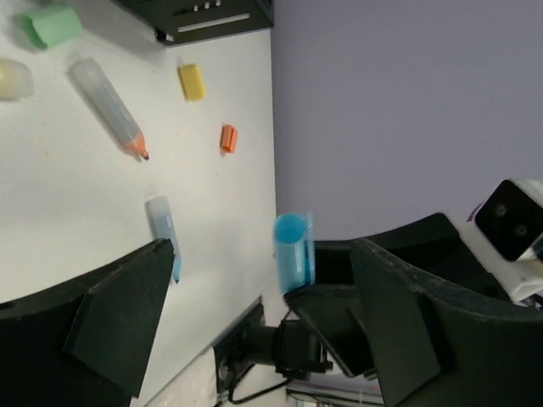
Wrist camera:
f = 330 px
Of the left or right border of the picture, which does the green cap seen at [53, 25] sit nearer to?
Left.

Poking the green cap seen at [53, 25] so it moves away from the image's vertical centre line: right or left side?
Right.

